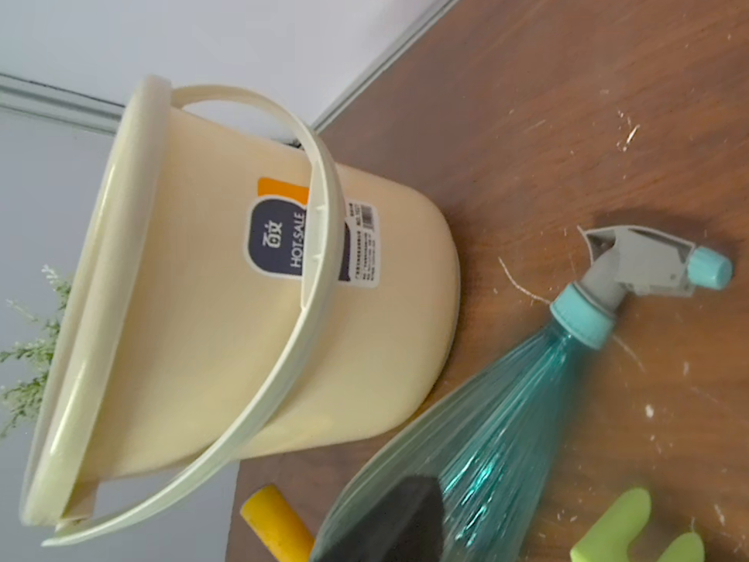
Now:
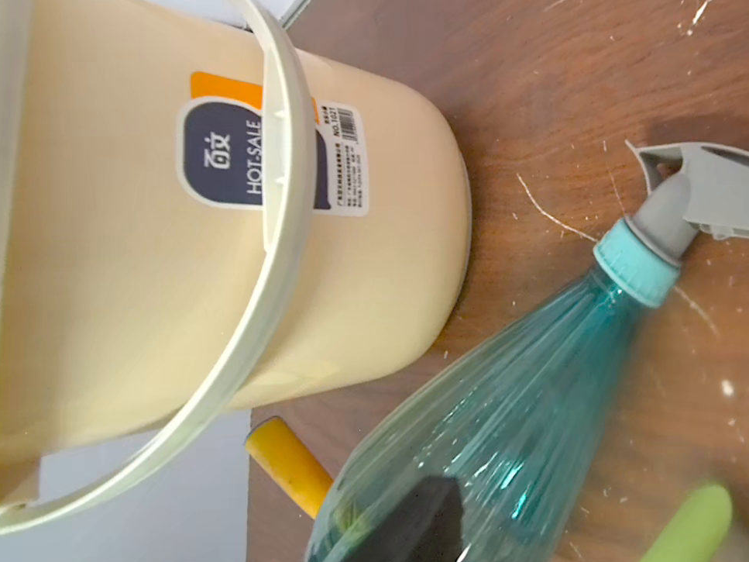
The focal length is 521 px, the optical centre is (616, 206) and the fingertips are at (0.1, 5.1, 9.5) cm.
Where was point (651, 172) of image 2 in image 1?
[594, 248]
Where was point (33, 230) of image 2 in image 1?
[145, 291]
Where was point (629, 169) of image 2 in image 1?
[581, 249]
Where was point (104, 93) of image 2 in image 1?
[202, 192]
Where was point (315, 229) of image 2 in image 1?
[337, 295]
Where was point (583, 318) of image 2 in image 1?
[540, 357]
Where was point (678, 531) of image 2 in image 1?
[608, 520]
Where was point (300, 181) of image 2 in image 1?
[330, 257]
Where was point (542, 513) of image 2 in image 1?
[505, 537]
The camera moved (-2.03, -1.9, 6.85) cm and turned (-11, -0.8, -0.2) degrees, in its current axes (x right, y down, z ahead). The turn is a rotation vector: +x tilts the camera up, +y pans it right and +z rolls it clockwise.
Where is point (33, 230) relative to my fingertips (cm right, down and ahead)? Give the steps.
In image 1: (145, 291)
Lens distortion: small
Without the rotation = (145, 291) rotated by (11, 0.8, 0.2) degrees = (164, 188)
Parallax in x = 164 − 33 = 131 px
Pixels from centre = 164 − 616 = -452 px
Depth = (focal length × move right − pixels from centre × move ahead) / parallax = (521 × (-2.03) − (-452) × 6.85) / 131 = (-1057.63 − (-3096.2)) / 131 = 2038.57 / 131 = 15.6 cm
Right of the camera = (x − centre x) × depth / focal length = (33 − 616) × 15.6 / 521 = -17.5 cm
Down from the camera = (y − centre y) × depth / focal length = (230 − 206) × 15.6 / 521 = 0.7 cm
From the fingertips = (right, down, depth) − fingertips = (-17.5, 0.7, 15.6) − (0.1, 5.1, 9.5) = (-17.6, -4.4, 6.1) cm
Between the fingers? no
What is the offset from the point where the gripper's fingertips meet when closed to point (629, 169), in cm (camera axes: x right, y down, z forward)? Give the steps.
In image 1: (581, 249)
Lens distortion: small
Without the rotation = (581, 249) rotated by (11, 0.8, 0.2) degrees = (588, 149)
Parallax in x = 588 − 629 = -41 px
Pixels from centre = 588 − 616 = -28 px
Depth = (focal length × move right − pixels from centre × move ahead) / parallax = (521 × (-2.03) − (-28) × 6.85) / (-41) = (-1057.63 − (-191.8)) / (-41) = -865.83 / (-41) = 21.1 cm
Right of the camera = (x − centre x) × depth / focal length = (629 − 616) × 21.1 / 521 = 0.5 cm
Down from the camera = (y − centre y) × depth / focal length = (169 − 206) × 21.1 / 521 = -1.5 cm
From the fingertips = (right, down, depth) − fingertips = (0.5, -1.5, 21.1) − (0.1, 5.1, 9.5) = (0.4, -6.6, 11.6) cm
Between the fingers? no
